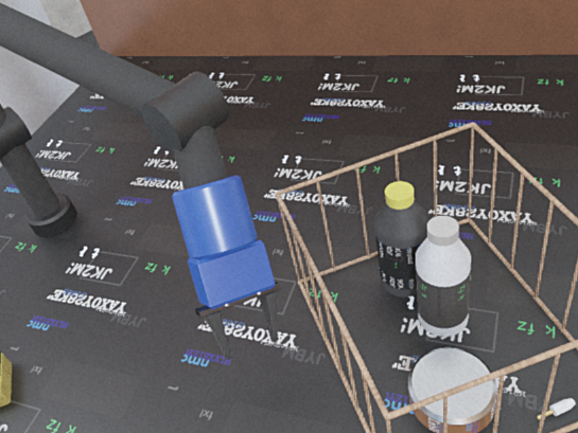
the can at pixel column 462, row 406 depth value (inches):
22.7
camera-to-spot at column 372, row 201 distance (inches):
33.5
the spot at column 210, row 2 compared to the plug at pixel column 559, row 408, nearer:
plug at pixel column 559, row 408
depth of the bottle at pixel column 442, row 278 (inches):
23.9
